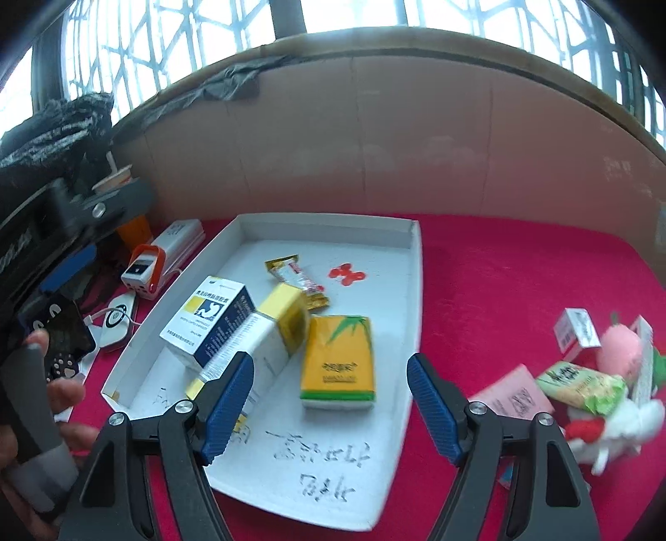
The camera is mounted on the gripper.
Q: I'm curious how wide the yellow Bamboo Love tissue pack at (338, 371) is. [mm] Spell it out.
A: forty-nine millimetres
Q: Along the viewing direction, how far away is the shallow white cardboard tray at (315, 466), in mm? Spell it out.
A: one hundred forty-four millimetres
